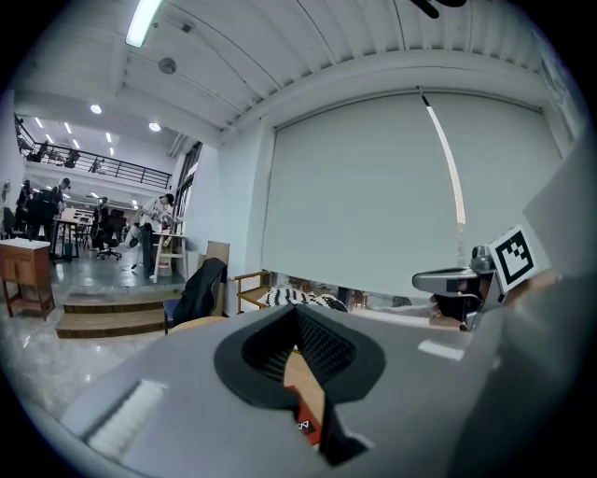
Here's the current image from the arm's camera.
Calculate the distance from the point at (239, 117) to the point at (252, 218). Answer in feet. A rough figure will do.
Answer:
6 ft
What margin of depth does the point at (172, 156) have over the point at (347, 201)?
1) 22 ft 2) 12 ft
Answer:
2
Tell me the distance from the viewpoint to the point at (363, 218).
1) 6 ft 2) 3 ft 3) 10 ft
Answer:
2
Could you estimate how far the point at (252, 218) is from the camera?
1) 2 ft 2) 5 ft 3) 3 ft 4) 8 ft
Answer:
2
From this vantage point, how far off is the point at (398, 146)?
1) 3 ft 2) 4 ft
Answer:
1
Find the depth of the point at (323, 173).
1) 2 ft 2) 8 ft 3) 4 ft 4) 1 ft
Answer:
3
